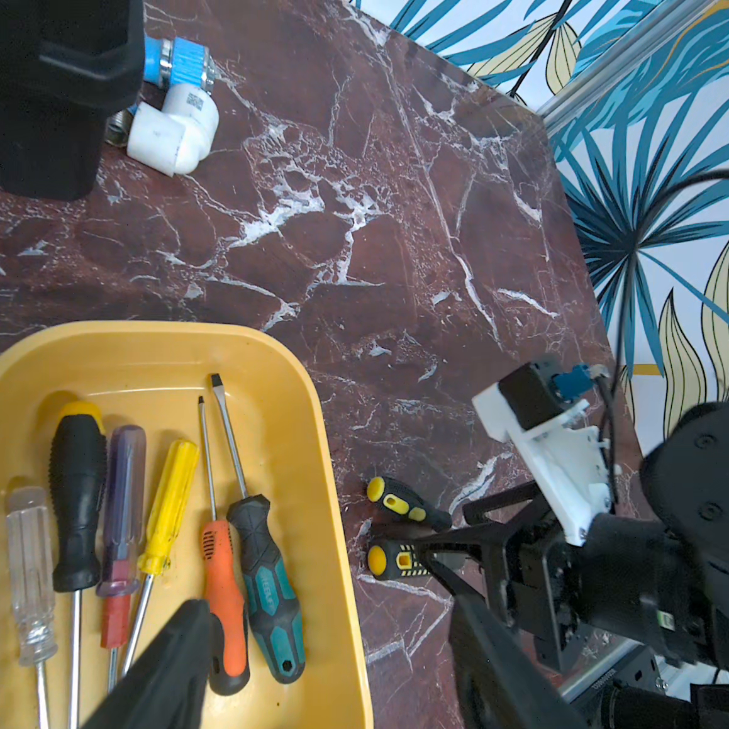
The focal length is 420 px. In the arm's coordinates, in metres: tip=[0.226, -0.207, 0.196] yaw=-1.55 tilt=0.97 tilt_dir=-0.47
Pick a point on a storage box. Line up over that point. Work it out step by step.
Storage box: pixel (145, 333)
Where the gripper would land: (152, 571)
Error right in the picture ≈ -0.028 m
Error up in the picture ≈ 0.105 m
Picture right, in the arm's axes = (cos(yaw), sin(yaw)) = (cos(-1.55), sin(-1.55)) = (0.021, -1.000)
Picture up, in the arm's axes = (-sin(yaw), cos(yaw)) = (1.000, 0.021)
Move = error right × picture right + error up × picture up = -0.028 × (0.021, -1.000) + 0.105 × (1.000, 0.021) = (0.104, 0.030) m
New position = tip + move = (0.226, -0.207) + (0.104, 0.030) = (0.330, -0.177) m
Distance to move = √(0.104² + 0.030²) = 0.108 m
Already lined up (within 0.02 m)? 0.108 ≥ 0.02, so no
